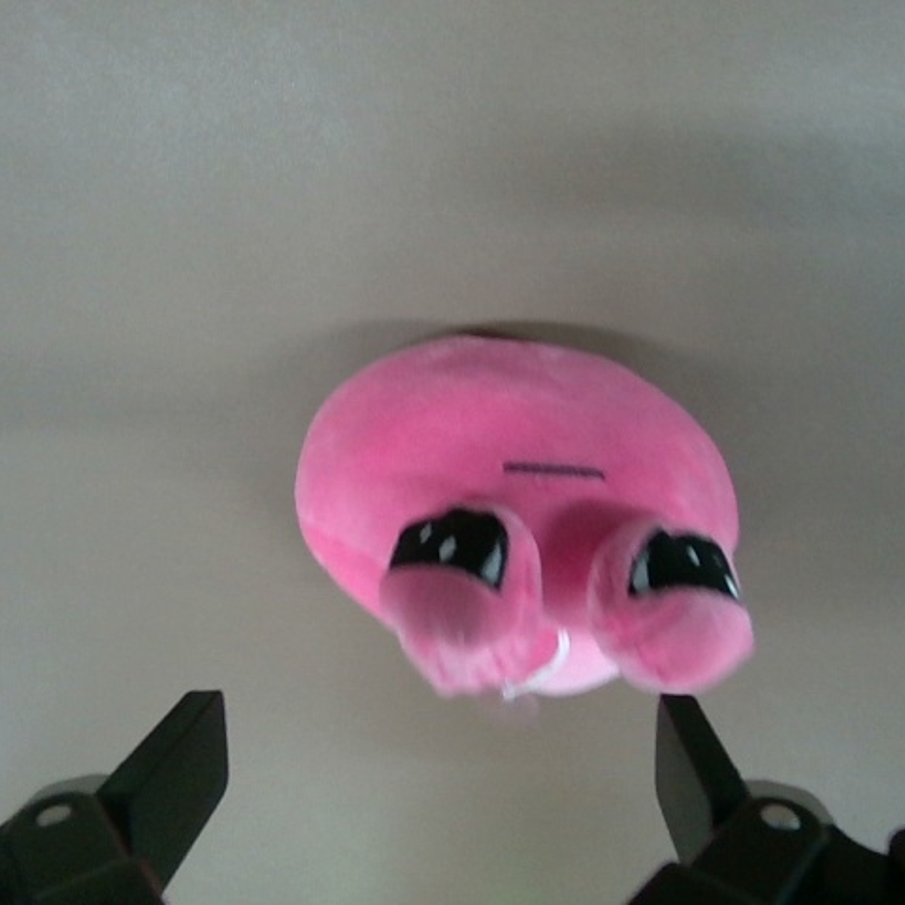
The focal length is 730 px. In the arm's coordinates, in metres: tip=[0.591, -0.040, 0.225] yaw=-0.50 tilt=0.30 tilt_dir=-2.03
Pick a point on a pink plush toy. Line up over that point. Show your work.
Pink plush toy: at (508, 498)
Spot straight below the gripper: (446, 649)
Offset right in the image ≈ 0.019 m
Offset up in the image ≈ 0.015 m
Image right, in the arm's axes = (cos(yaw), sin(yaw)) = (cos(-0.50), sin(-0.50)) = (0.878, -0.479)
Image up, in the arm's axes = (-sin(yaw), cos(yaw)) = (0.479, 0.878)
Move = offset right × image right + offset up × image up = 0.019 × (0.878, -0.479) + 0.015 × (0.479, 0.878) = (0.024, 0.004) m
New position = tip + move = (0.591, -0.040) + (0.024, 0.004) = (0.615, -0.036) m
Distance to move = √(0.024² + 0.004²) = 0.024 m
Lined up already (within 0.02 m)? 0.024 ≥ 0.02, so no
